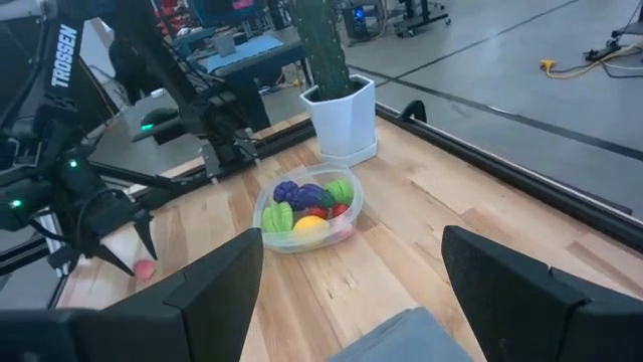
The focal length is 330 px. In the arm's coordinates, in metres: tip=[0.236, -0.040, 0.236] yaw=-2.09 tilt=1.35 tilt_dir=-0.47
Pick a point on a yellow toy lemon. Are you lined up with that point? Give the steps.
Yellow toy lemon: pixel (311, 226)
Going straight down, the gripper lands: below the picture
Error right in the picture: about -0.080 m
Error up in the picture: about 0.267 m
Picture right, in the arm's axes = (cos(yaw), sin(yaw)) = (cos(-2.09), sin(-2.09)) = (-0.496, -0.868)
Picture up, in the arm's axes = (-sin(yaw), cos(yaw)) = (0.868, -0.496)
Move = error right * picture right + error up * picture up = -0.080 * (-0.496, -0.868) + 0.267 * (0.868, -0.496) = (0.271, -0.063) m
Goal = tip + move = (0.236, -0.040) + (0.271, -0.063) = (0.507, -0.103) m
Length of the move = sqrt(0.271^2 + (-0.063)^2) = 0.278 m
Lined up (within 0.02 m)? 0.278 >= 0.02, so no
